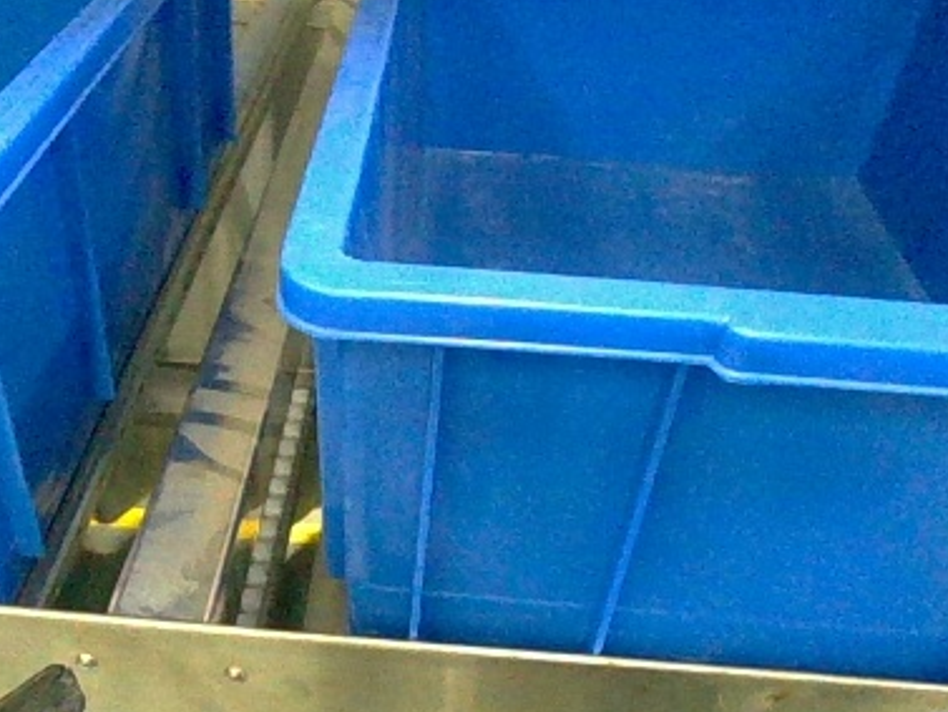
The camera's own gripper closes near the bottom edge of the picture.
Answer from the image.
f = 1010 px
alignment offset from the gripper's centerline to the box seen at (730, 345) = right: 7.4 cm, down: 2.4 cm
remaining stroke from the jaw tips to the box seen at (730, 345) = 16.0 cm
